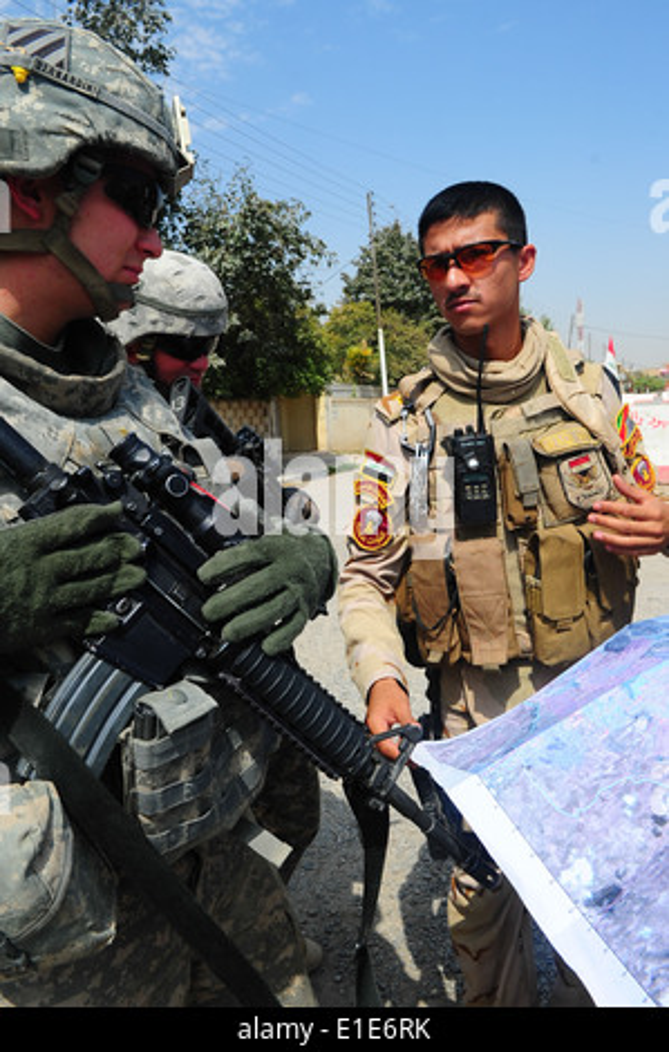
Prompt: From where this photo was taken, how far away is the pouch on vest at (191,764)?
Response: The distance from the camera to the pouch on vest at (191,764) is 104.5 centimetres.

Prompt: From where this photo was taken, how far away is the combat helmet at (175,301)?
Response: The distance from the camera to the combat helmet at (175,301) is 185.7 centimetres.

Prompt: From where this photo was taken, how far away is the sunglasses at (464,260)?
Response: The distance from the camera to the sunglasses at (464,260) is 137.4 centimetres.

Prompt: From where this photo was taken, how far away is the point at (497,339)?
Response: The distance from the camera to the point at (497,339) is 140.6 centimetres.

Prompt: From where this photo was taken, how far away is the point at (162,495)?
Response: The distance from the camera to the point at (162,495) is 110.1 centimetres.

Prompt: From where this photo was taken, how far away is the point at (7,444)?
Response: The distance from the camera to the point at (7,444) is 102.1 centimetres.

